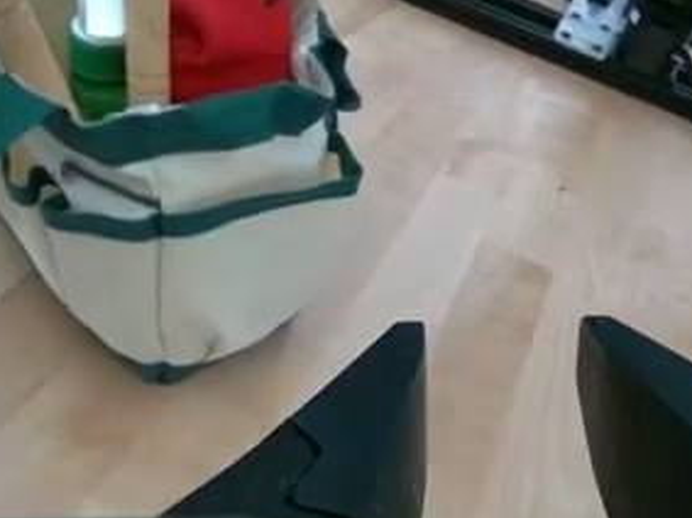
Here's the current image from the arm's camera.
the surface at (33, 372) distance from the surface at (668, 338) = 33.8 cm
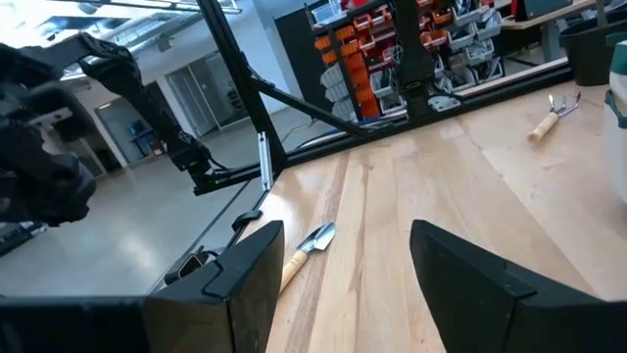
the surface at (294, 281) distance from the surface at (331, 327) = 9.5 cm
